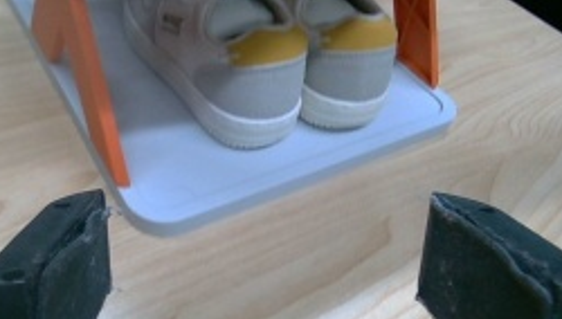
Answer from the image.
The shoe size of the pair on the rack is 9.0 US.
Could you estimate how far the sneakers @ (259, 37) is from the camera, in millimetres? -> That's 252 mm.
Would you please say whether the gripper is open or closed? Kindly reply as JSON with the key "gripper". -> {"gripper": "open"}
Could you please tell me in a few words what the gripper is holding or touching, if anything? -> Nothing
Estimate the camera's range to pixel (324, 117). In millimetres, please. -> Depth: 299 mm.
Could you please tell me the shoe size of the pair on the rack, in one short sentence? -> The shoe size of the pair is 9.0 US.
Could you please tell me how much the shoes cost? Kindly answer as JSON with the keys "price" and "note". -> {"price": null, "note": "The price can't be told from the photo."}
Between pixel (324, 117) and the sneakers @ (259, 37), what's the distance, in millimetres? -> Around 70 mm.
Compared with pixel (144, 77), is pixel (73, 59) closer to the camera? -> yes
